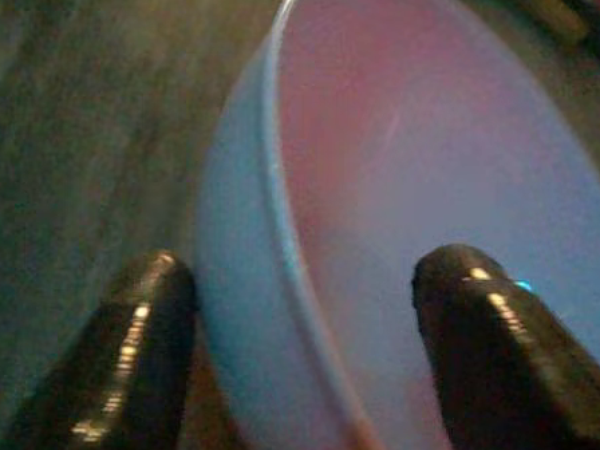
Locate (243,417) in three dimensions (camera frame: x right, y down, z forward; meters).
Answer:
(-0.010, 0.032, 0.089)

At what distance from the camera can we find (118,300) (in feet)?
0.265

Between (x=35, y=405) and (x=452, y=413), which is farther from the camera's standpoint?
(x=452, y=413)

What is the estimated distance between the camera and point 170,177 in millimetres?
151

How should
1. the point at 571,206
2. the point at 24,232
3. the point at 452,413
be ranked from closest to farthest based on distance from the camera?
1. the point at 452,413
2. the point at 24,232
3. the point at 571,206

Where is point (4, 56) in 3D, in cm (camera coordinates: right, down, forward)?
(-7.7, -4.4, 13.8)

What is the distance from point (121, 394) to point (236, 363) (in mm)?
27

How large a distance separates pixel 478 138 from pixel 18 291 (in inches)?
6.03

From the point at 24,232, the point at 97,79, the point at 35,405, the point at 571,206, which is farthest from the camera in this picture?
the point at 571,206

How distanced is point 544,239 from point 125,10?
160 mm

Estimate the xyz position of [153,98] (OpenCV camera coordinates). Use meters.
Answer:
(-0.044, -0.038, 0.161)

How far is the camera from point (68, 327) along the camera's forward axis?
0.117m

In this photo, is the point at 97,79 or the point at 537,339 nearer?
the point at 537,339

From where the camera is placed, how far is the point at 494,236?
190mm

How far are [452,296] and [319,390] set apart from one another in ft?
0.092

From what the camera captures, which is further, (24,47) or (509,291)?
(24,47)

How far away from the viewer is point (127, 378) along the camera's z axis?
0.209 ft

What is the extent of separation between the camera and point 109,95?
15.3 cm

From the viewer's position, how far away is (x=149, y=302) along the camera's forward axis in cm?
7.9

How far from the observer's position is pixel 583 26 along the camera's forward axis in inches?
15.23

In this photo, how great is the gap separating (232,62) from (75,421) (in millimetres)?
149

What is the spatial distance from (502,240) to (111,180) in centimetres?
13.0

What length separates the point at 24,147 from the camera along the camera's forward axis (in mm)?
131
